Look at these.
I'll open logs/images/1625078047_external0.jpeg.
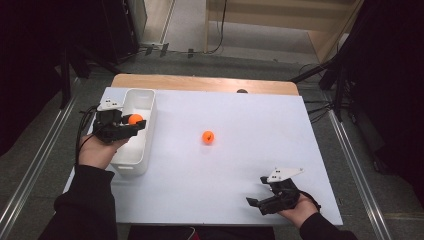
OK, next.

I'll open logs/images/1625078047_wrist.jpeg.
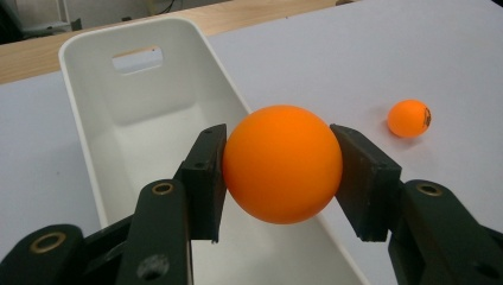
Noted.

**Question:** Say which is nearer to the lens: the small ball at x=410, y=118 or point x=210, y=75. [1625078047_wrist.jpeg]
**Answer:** Point x=210, y=75

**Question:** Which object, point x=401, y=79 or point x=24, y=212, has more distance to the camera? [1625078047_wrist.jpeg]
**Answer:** Point x=401, y=79

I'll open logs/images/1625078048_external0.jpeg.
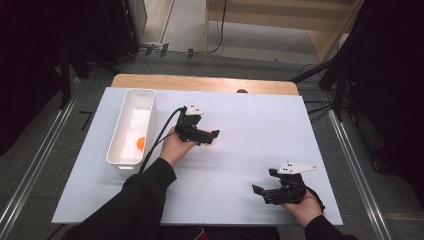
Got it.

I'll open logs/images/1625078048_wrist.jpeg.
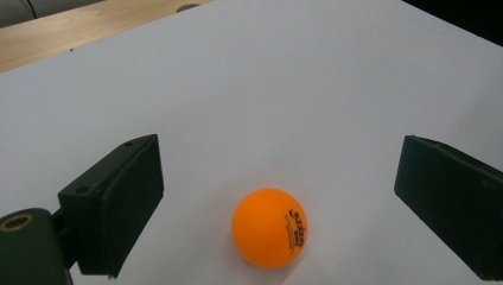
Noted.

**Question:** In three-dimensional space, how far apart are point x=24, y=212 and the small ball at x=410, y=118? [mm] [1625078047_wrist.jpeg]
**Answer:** 357 mm

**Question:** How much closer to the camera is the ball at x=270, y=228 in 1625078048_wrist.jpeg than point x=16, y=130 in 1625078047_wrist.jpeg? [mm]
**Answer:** 125 mm

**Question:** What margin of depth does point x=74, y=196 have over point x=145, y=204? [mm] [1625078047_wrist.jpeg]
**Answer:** 152 mm

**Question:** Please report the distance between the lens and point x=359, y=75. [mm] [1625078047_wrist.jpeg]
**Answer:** 332 mm

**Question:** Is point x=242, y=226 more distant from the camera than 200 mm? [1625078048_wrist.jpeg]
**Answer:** No

